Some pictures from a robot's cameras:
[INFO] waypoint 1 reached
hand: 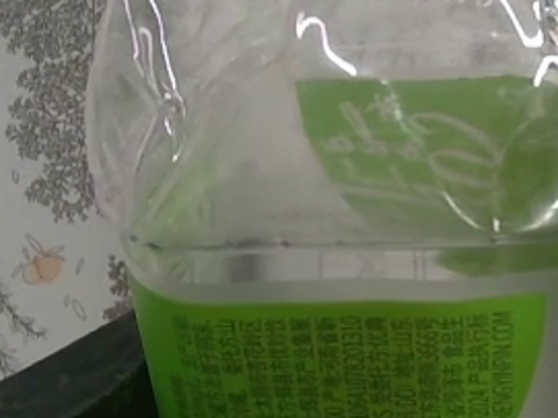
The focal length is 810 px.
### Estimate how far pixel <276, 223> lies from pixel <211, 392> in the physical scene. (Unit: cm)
approx. 1.9 centimetres

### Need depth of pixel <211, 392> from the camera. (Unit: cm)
approx. 7.9 centimetres

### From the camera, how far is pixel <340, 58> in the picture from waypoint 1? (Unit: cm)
approx. 7.0 centimetres

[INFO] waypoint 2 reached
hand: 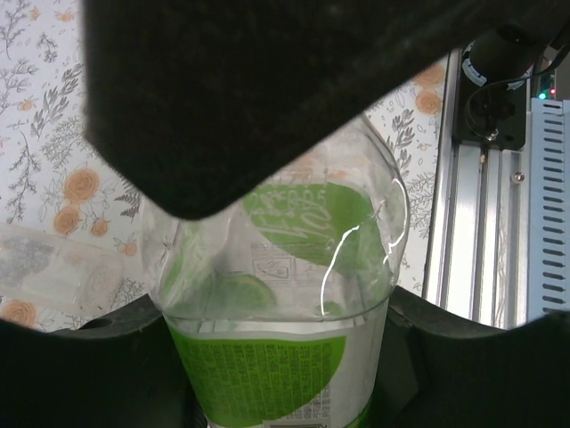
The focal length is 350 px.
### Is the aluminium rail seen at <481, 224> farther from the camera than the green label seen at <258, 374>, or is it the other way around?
the aluminium rail

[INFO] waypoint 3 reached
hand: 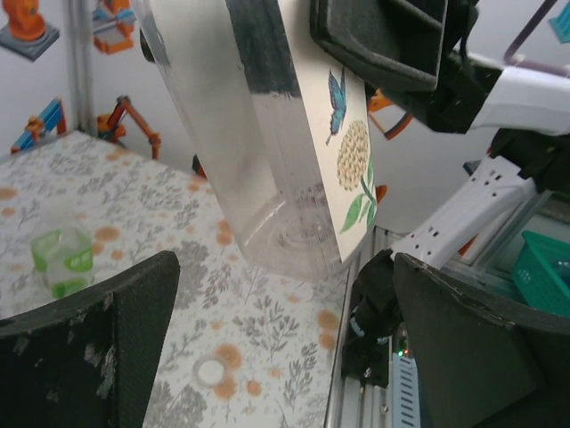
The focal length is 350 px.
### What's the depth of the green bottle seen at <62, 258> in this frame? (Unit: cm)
approx. 42.1 centimetres

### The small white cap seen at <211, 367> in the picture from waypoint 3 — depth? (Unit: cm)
approx. 46.3 centimetres

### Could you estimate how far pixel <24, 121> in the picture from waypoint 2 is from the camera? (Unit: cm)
approx. 41.5 centimetres

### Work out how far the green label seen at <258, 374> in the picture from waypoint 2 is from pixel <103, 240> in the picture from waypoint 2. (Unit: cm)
approx. 33.6 centimetres

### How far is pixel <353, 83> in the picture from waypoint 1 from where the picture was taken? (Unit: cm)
approx. 7.0 centimetres

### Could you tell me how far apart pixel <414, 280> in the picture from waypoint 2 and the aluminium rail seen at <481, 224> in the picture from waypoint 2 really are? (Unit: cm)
approx. 8.9 centimetres

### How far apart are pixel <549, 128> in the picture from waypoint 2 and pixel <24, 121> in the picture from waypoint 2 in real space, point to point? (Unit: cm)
approx. 59.6 centimetres

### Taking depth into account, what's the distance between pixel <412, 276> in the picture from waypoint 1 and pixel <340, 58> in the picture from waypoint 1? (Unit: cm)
approx. 2.0 centimetres

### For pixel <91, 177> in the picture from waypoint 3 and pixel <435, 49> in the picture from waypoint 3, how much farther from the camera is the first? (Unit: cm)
approx. 57.5 centimetres

